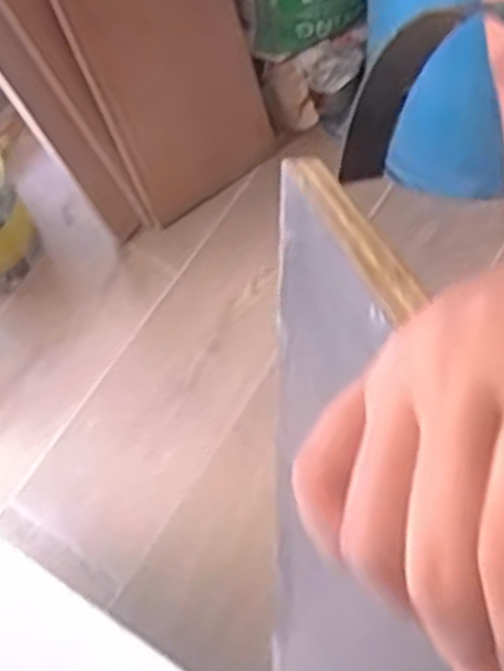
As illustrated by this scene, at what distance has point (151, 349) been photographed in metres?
1.397

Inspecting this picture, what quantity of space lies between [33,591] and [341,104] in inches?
34.35

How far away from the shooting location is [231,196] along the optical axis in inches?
57.20

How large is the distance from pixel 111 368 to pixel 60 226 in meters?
0.227

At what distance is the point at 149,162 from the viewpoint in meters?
1.588

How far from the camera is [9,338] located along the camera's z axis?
1.414 meters

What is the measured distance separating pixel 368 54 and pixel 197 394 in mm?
551

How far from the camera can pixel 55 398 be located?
1405 millimetres

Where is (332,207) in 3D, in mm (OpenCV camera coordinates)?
(35, -55, 414)

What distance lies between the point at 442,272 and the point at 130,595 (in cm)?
61.7

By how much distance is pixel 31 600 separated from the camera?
3.060ft

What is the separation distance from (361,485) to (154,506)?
1125mm

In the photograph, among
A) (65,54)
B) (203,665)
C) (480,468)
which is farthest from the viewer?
(65,54)

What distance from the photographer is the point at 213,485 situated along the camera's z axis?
1302mm

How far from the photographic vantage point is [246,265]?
1.428 metres

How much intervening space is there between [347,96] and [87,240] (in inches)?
17.74

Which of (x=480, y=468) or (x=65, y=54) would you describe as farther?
(x=65, y=54)

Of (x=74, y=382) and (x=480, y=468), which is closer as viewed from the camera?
(x=480, y=468)

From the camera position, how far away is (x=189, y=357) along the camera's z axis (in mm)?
1390

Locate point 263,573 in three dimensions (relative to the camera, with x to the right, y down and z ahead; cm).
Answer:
(1.6, 30.0, 128.5)

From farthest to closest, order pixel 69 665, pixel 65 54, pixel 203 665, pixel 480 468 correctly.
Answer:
pixel 65 54
pixel 203 665
pixel 69 665
pixel 480 468

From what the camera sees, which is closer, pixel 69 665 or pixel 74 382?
pixel 69 665

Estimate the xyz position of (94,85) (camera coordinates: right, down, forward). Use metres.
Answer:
(-0.245, -0.386, 1.458)
